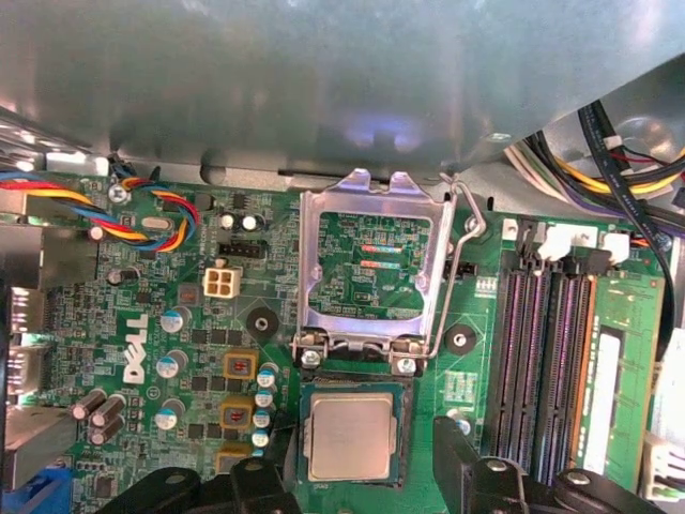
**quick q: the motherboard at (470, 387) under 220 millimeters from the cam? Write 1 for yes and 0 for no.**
1

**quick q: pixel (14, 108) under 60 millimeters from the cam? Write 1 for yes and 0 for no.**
0

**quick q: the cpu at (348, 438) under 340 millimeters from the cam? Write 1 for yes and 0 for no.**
1

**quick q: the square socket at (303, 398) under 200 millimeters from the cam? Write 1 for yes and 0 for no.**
1

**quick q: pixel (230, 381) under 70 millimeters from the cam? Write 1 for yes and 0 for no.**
0

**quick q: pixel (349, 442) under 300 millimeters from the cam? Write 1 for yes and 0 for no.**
1

